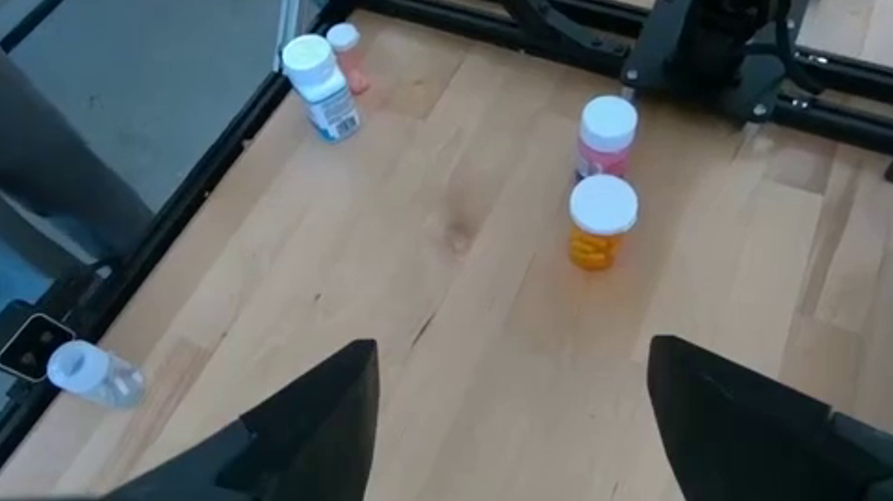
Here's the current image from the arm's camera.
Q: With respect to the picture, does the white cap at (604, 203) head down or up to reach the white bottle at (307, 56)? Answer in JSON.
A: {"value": "up"}
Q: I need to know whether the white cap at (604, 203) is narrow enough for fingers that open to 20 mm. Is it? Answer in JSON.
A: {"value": false}
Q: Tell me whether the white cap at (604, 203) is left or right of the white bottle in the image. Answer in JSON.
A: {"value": "right"}
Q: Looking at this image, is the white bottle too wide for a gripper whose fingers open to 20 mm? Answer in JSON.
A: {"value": true}
